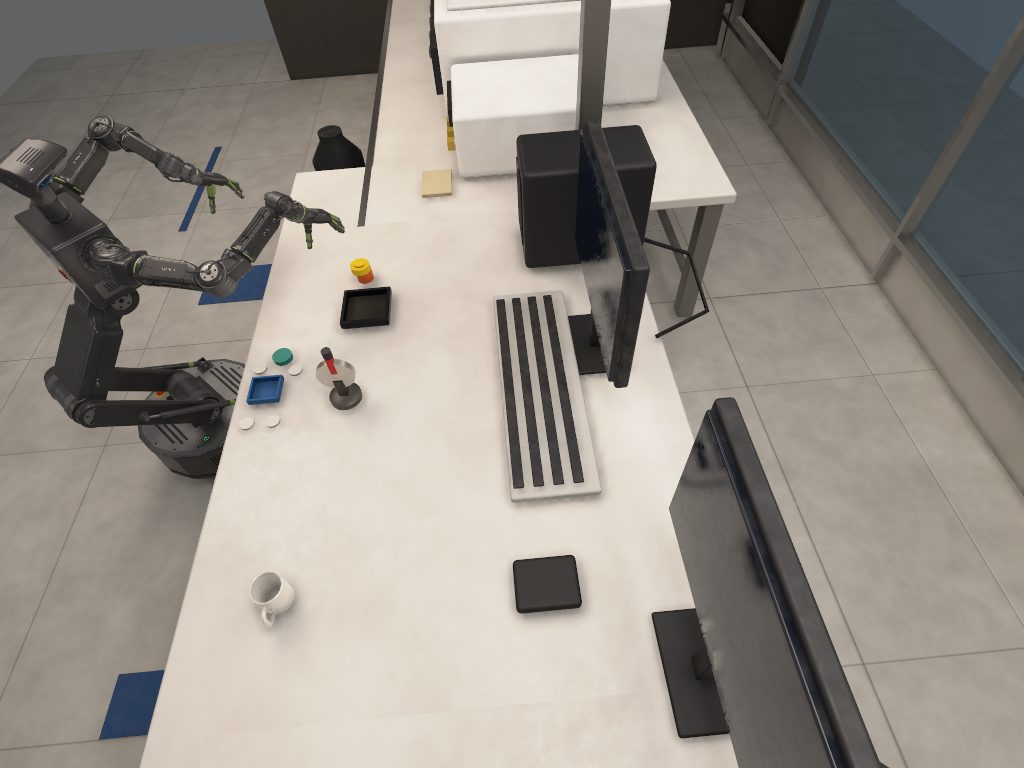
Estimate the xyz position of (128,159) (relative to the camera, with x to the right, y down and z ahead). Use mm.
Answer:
(-2800, -1639, 4204)

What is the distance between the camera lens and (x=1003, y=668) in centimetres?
194.4

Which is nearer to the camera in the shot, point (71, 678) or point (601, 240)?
point (601, 240)

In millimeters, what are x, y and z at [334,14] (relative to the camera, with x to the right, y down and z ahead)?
(-1392, -2898, 4516)

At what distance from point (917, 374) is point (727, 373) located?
34.46 inches

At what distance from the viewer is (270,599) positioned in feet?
4.72

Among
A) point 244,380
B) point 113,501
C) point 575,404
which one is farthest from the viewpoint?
point 113,501

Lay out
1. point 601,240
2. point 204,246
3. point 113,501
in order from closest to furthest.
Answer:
1. point 601,240
2. point 113,501
3. point 204,246

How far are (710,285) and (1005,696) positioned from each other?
2069 mm

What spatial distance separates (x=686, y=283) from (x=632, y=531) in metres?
1.66

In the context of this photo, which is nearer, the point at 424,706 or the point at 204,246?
the point at 424,706

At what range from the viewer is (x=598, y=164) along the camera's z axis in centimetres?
151.3

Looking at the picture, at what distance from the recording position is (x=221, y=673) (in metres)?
1.34

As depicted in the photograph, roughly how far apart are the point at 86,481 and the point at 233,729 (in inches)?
72.07

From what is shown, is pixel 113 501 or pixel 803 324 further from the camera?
pixel 803 324

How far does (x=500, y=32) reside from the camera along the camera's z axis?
2.57 meters

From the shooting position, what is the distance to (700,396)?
2685 millimetres

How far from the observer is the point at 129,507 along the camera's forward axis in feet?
8.08

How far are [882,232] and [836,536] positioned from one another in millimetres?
1713

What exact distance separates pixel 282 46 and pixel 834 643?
5.40m

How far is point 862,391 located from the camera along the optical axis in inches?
104.82

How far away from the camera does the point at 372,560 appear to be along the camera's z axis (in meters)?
1.50

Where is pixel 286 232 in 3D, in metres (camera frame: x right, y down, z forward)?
(-0.925, -0.622, 2.363)
